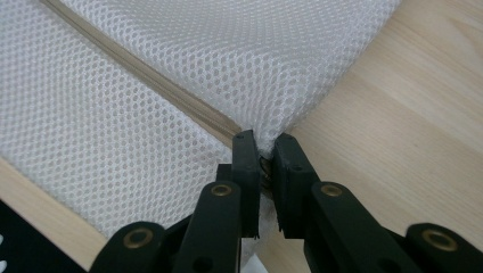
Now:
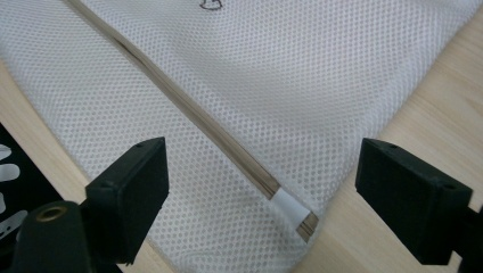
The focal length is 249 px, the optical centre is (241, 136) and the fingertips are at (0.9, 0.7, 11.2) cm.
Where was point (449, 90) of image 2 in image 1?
[430, 10]
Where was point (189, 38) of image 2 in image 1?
out of view
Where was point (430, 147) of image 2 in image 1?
[409, 79]
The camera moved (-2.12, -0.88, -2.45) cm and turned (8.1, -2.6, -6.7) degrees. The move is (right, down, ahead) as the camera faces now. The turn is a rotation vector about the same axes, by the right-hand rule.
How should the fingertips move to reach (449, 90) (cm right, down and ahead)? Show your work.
Same point in image 1: (430, 10)
Lens distortion: small
Without the rotation = (430, 10) rotated by (-8.1, 2.6, 6.7) degrees = (449, 70)
Shift in y = 70 - 90 = -20 px
Pixels from centre = 70 - 136 = -66 px
Depth = (focal length * move down - pixels from centre * move ahead) / shift = (249 * (-0.88) - (-66) * (-2.45)) / (-20) = (-219.12 - 161.7) / (-20) = -380.82 / (-20) = 19.0 cm
Right of the camera ≈ 16.1 cm
Down from the camera ≈ -3.6 cm
From the fingertips = (right, down, depth) - fingertips = (16.1, -3.6, 19.0) - (0.9, 0.7, 11.2) = (15.2, -4.3, 7.8) cm
If I closed now, would that point be between the fingertips? no
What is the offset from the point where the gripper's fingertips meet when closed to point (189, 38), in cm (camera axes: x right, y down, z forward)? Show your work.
Same point in image 1: out of view, so can't triangulate
Depth by eye ≈ 21.4 cm
Right of the camera = (x - centre x) * depth / focal length = (189 - 241) * 21.4 / 249 = -4.5 cm
Down from the camera = (y - centre y) * depth / focal length = (38 - 136) * 21.4 / 249 = -8.4 cm
From the fingertips = (right, down, depth) - fingertips = (-4.5, -8.4, 21.4) - (0.9, 0.7, 11.2) = (-5.4, -9.1, 10.2) cm
If I closed now, would that point be between the fingertips? no
